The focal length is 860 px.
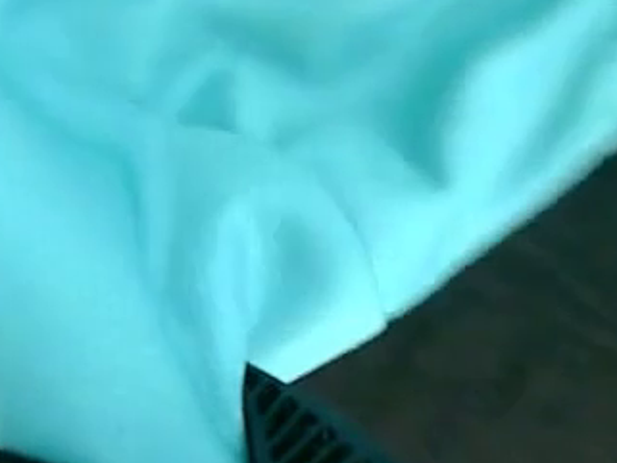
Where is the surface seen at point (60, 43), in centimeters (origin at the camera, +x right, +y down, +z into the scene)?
(-4.0, -3.0, 13.9)

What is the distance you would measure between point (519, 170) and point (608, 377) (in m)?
0.053

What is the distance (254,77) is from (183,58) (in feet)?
0.039

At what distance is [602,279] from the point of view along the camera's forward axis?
0.166 meters

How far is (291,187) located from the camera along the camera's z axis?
14.4cm

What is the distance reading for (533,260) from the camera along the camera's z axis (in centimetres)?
16.4

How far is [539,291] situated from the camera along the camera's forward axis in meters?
0.167

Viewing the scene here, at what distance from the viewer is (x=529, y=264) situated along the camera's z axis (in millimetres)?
164

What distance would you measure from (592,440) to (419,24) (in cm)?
9.6

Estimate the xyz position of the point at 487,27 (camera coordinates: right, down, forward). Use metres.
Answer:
(0.029, -0.033, 0.142)

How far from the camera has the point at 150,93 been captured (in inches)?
5.57

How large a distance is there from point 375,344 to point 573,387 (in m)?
0.041

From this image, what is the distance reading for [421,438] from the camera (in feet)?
0.595

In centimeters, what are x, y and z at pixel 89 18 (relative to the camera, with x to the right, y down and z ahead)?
(-3.5, -3.4, 13.9)

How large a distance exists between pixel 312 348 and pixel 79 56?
0.204 feet

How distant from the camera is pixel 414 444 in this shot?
18.2cm

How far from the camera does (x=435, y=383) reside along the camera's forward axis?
0.575 ft

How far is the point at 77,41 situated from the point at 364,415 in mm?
93
